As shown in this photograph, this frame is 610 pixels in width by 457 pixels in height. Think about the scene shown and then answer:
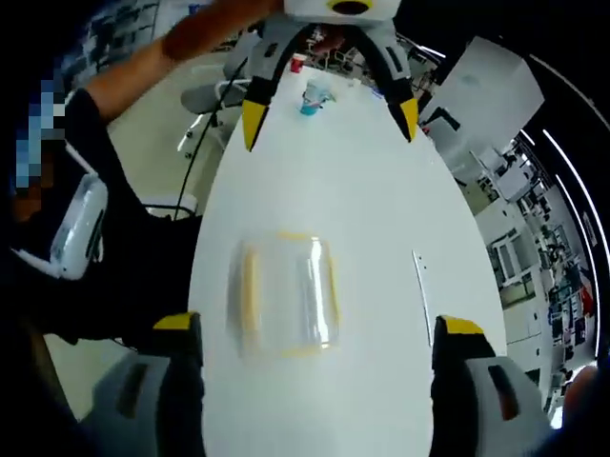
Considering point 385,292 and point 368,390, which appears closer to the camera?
point 368,390

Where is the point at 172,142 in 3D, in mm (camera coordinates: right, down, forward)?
(-1335, -837, 1399)

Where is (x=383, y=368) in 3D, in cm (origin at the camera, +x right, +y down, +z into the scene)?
(15.4, 31.1, 35.7)

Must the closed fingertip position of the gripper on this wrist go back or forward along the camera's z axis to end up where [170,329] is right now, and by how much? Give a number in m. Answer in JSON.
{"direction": "back", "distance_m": 0.056}

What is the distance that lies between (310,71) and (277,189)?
1.37 meters

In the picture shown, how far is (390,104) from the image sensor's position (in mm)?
161

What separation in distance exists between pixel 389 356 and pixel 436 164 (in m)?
1.08

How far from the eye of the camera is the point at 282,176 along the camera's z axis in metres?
0.54

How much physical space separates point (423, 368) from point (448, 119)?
298.2 cm

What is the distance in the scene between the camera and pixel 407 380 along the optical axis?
1.154ft

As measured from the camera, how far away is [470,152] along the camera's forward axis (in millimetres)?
2029

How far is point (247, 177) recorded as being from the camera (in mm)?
501

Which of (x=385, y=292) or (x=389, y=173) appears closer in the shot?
(x=385, y=292)

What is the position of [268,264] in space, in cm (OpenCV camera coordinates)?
(-9.7, 6.8, 40.6)

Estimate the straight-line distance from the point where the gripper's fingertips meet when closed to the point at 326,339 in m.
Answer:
0.28

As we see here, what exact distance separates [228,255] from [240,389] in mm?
272

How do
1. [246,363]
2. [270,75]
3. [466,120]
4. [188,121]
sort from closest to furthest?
[270,75] < [246,363] < [188,121] < [466,120]

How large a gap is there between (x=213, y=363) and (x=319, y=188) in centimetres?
50.6

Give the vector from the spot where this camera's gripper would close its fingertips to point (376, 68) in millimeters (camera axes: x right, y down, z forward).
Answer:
(46, -208, 7)

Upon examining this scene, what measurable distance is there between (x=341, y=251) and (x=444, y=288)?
14.96 inches

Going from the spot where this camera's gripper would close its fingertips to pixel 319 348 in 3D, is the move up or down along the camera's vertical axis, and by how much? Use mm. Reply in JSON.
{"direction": "down", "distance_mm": 177}

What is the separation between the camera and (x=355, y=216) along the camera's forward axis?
1.810 feet

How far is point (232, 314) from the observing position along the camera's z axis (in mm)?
331

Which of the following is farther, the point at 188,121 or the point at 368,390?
the point at 188,121

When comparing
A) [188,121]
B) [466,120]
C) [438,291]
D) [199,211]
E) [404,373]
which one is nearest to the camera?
[404,373]

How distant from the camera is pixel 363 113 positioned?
995 mm

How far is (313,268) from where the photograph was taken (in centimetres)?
43.3
